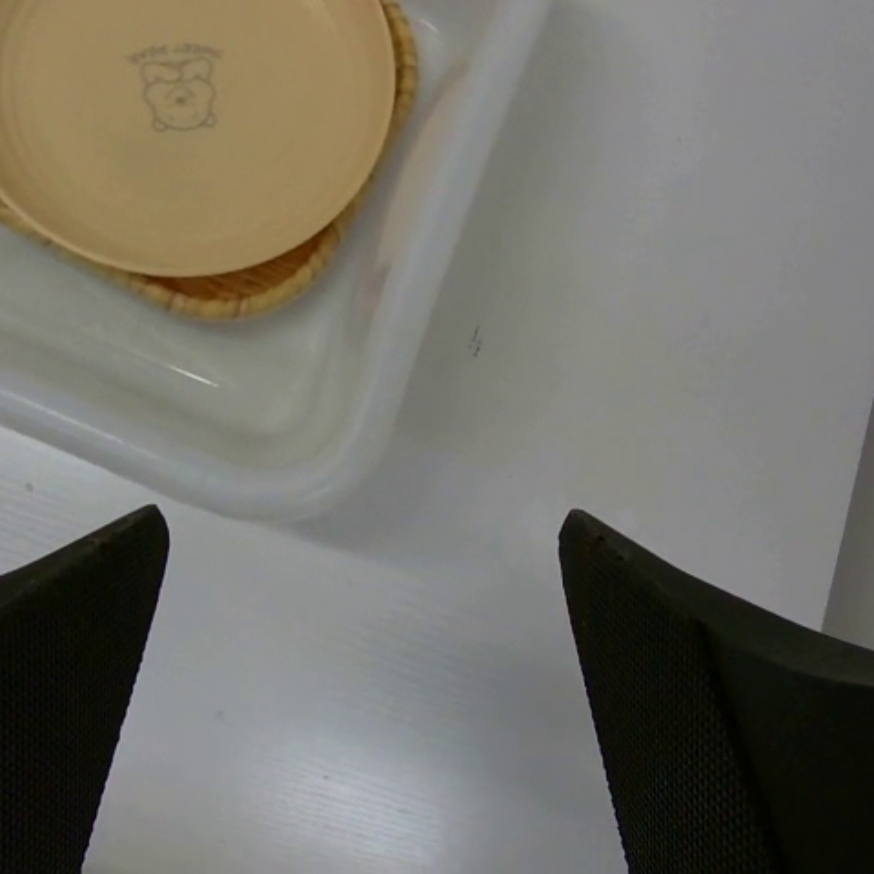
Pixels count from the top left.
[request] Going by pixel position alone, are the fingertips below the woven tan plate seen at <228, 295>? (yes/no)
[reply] Yes
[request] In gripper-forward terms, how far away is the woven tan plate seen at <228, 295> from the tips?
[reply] 18.1 centimetres
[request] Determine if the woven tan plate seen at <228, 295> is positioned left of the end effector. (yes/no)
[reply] Yes
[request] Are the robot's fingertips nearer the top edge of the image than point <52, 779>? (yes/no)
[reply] Yes
